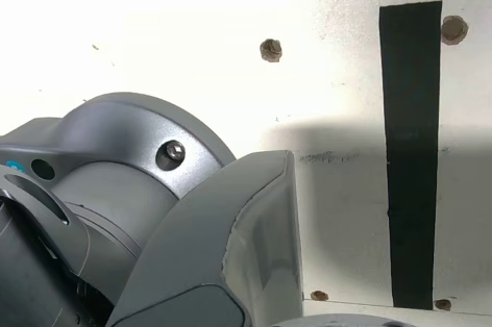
What does the strip measure across in centimeters?

Approx. 1.9 centimeters

How far does the strip lie from the point of view of this shot in centimeters?

Approx. 16.3 centimeters

